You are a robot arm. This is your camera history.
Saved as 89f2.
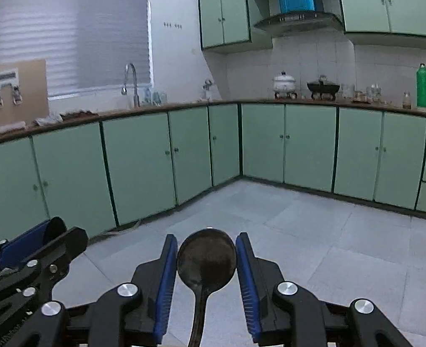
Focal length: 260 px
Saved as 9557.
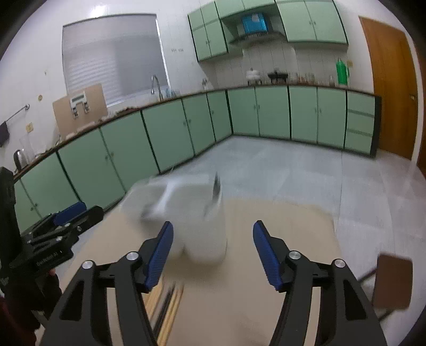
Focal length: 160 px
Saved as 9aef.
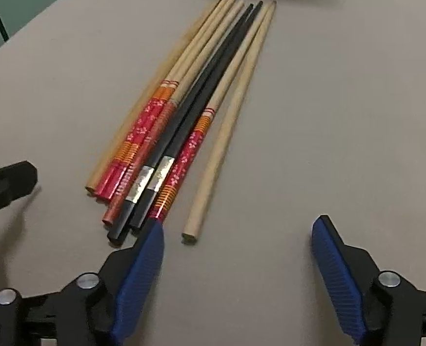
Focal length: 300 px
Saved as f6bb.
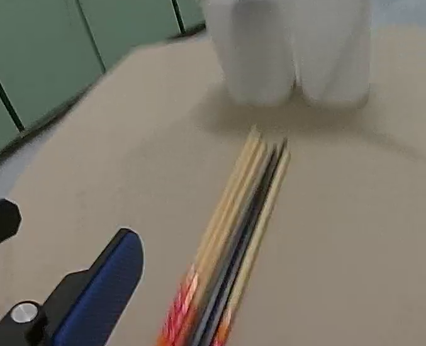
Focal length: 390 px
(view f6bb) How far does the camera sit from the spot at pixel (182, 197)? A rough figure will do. 32cm
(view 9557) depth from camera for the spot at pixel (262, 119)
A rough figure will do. 206cm
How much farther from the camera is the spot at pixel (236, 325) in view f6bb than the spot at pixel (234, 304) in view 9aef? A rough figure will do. 12cm
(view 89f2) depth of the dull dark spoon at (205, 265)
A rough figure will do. 11cm
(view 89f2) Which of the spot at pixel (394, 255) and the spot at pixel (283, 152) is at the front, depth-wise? the spot at pixel (394, 255)
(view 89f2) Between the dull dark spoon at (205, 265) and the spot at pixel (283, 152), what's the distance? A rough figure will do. 219cm
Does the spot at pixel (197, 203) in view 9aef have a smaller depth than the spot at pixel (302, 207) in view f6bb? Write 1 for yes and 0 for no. 1
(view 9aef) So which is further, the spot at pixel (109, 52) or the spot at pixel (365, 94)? the spot at pixel (109, 52)
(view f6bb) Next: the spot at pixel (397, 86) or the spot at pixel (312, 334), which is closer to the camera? the spot at pixel (312, 334)
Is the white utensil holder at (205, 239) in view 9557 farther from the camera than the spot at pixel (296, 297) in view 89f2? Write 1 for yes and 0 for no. 1
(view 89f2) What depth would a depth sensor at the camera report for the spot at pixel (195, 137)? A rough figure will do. 199cm
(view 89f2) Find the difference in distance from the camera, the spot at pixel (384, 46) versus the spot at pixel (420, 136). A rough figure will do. 38cm
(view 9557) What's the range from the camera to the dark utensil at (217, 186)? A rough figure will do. 22cm
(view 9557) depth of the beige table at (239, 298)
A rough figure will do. 18cm
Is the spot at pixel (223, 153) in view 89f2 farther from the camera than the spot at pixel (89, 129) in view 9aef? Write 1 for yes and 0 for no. 1
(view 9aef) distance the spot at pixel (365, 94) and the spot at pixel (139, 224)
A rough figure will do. 15cm
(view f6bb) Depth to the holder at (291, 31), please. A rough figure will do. 30cm
